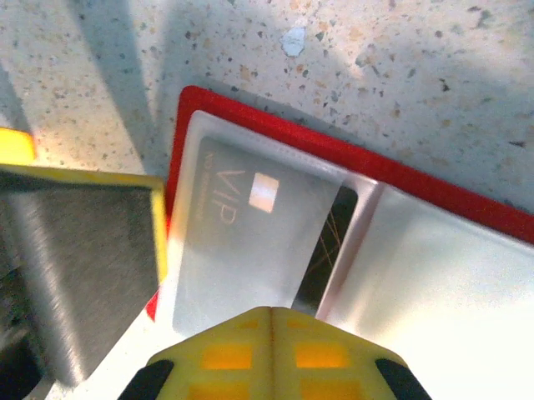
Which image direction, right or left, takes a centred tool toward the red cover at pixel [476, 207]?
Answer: Right
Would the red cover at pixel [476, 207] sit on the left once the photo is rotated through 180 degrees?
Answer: Yes
